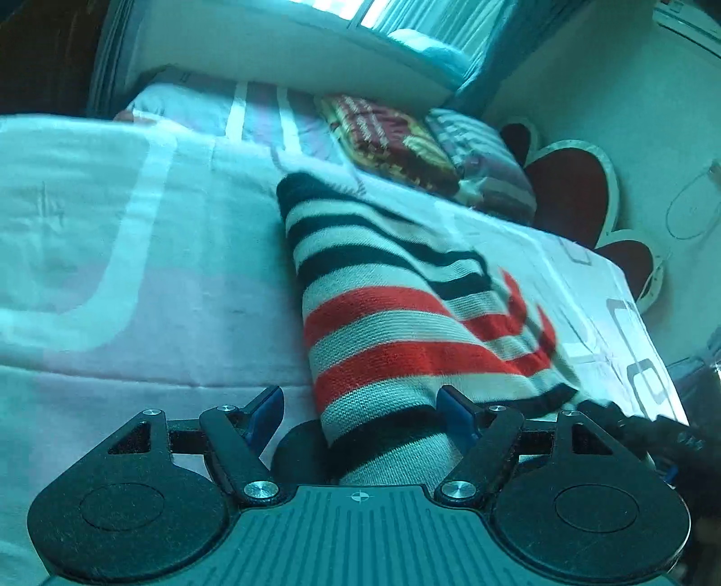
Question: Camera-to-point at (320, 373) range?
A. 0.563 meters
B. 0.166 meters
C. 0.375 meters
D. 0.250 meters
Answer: B

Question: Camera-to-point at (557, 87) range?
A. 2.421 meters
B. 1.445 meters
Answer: B

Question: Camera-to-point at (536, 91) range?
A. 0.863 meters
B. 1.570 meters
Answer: B

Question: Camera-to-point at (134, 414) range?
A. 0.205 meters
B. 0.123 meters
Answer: B

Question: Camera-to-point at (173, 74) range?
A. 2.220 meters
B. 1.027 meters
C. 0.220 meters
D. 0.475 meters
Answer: B

